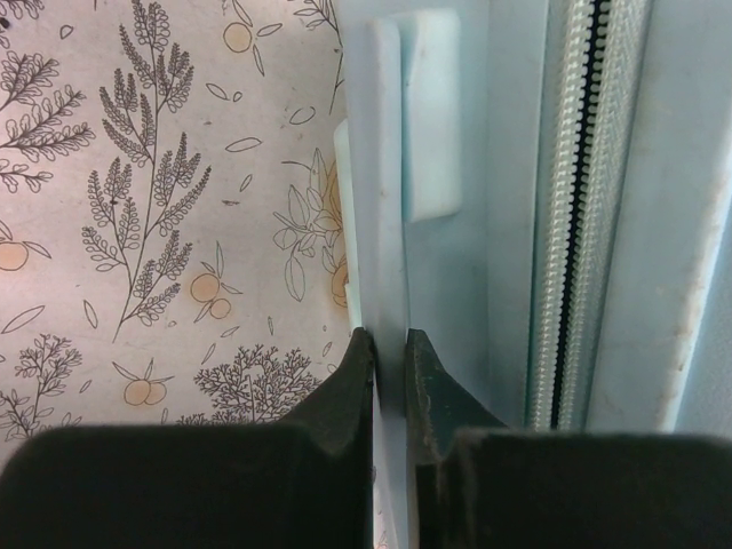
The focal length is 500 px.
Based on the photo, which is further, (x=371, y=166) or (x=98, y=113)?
(x=98, y=113)

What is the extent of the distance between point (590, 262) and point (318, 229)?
0.11 m

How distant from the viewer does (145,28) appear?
6.06 inches

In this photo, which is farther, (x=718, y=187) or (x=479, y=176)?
(x=479, y=176)

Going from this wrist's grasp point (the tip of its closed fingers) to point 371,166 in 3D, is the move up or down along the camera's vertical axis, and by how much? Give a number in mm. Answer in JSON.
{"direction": "up", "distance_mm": 47}

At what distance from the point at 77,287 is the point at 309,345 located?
0.09 metres

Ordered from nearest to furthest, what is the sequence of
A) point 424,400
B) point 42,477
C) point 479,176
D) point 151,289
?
point 42,477
point 424,400
point 479,176
point 151,289

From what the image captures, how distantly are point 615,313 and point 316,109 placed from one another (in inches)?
5.04

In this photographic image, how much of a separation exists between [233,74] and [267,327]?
0.323 feet

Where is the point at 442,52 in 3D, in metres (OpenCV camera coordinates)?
(0.019, -0.055, 0.121)

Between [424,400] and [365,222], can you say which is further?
[365,222]

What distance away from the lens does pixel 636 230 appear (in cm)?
11.1

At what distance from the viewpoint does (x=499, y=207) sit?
144 millimetres

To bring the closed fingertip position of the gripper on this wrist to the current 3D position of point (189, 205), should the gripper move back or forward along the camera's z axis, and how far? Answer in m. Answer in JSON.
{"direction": "forward", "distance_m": 0.029}

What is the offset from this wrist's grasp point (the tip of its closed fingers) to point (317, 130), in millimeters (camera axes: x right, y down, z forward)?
(-27, -75, 43)

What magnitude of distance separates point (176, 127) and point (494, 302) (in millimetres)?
119

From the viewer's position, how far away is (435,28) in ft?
0.39

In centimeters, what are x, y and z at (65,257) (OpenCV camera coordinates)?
(-9.7, -0.5, 16.5)

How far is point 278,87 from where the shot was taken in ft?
0.59

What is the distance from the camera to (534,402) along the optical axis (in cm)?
15.2

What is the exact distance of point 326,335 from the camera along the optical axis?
0.745 ft

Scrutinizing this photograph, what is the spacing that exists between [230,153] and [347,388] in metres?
0.11

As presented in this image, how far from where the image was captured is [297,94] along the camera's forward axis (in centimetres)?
18.3

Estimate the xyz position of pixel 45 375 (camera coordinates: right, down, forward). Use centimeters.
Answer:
(-10.9, 3.5, 17.4)

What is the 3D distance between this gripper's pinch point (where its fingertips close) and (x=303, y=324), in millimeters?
79

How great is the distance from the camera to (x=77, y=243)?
0.542ft

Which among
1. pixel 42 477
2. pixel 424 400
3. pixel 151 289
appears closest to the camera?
pixel 42 477
